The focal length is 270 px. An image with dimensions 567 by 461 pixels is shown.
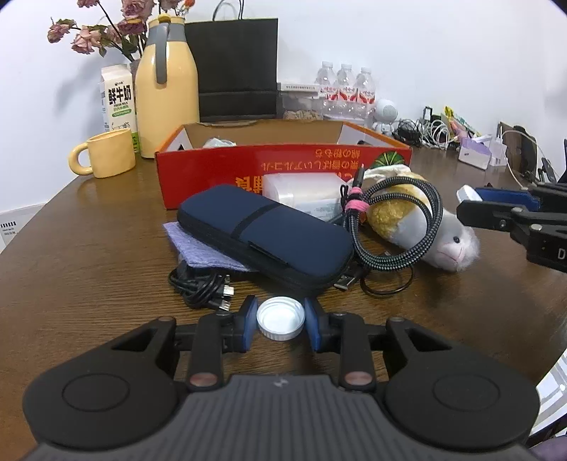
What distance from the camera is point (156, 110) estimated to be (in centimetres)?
43.4

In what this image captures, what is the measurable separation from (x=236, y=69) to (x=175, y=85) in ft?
0.637

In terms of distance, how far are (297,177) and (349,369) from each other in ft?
0.756

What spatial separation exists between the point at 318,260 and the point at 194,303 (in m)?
0.087

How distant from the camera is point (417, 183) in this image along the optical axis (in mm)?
202

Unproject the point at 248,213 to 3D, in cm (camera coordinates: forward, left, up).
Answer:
(19.7, 2.5, 1.8)

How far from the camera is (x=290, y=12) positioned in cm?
55.8

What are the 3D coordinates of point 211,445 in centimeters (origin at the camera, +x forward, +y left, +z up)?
(3.7, 1.3, -3.9)

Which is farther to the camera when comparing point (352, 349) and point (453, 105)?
point (453, 105)

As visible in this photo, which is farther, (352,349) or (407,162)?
(407,162)

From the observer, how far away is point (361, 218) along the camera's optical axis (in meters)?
0.253

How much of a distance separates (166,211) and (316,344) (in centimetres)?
25.3

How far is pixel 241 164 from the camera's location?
0.281m

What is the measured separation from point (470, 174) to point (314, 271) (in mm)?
592

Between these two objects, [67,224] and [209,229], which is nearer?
[209,229]

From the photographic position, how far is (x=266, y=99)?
23.39 inches

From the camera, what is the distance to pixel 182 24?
390 mm

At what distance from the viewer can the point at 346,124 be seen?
49.0 cm

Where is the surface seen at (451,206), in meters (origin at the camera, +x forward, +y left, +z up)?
(0.340, -0.258, 0.047)

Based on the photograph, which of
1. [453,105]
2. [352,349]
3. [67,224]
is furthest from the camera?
[453,105]

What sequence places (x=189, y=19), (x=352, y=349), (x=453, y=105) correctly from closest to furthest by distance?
(x=352, y=349) → (x=189, y=19) → (x=453, y=105)

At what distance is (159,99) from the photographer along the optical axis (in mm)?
423

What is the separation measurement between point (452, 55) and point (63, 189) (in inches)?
49.35
